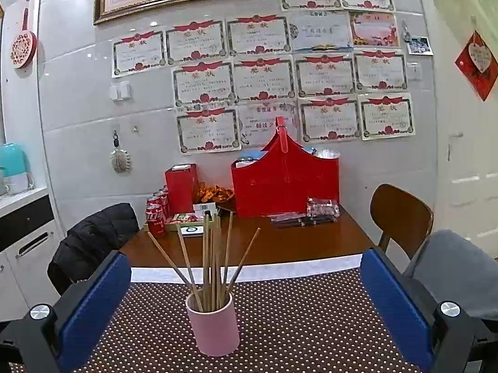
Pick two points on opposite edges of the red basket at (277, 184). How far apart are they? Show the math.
Real span ≈ 41.0 cm
Edges: (231, 170), (338, 160)
Span in pixels = √((338 − 231)² + (170 − 160)²) = 107 px
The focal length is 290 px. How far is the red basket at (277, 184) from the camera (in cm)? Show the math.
Distance from the camera = focal length × real span / span in pixels = 290 × 41.0 / 107 = 111.1 cm
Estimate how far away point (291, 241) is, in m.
0.870
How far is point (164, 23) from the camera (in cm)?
116.5
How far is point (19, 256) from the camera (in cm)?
103.6
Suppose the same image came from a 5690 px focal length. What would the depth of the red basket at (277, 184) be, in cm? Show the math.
Distance from the camera = focal length × real span / span in pixels = 5690 × 41.0 / 107 = 2180.3 cm
